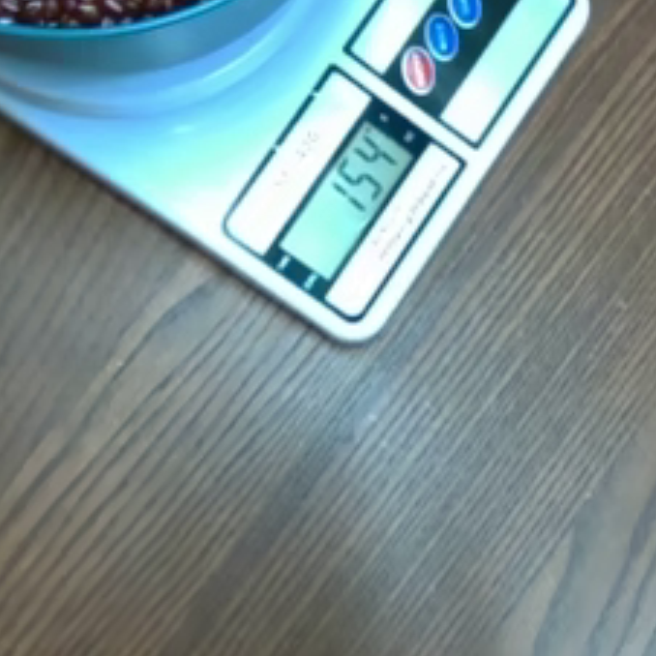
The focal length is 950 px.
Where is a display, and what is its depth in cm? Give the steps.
Pixel: (346, 201)
Edges: (306, 262), (389, 137)
Apparent span = sqrt((389 - 306)^2 + (262 - 137)^2) = 150 px
Actual span ≈ 5.1 cm
Distance from the camera = focal length * actual span / apparent span = 950 * 5.1 / 150 = 32.3 cm
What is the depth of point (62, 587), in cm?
31.4
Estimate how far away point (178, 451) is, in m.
0.320
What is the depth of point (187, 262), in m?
0.325
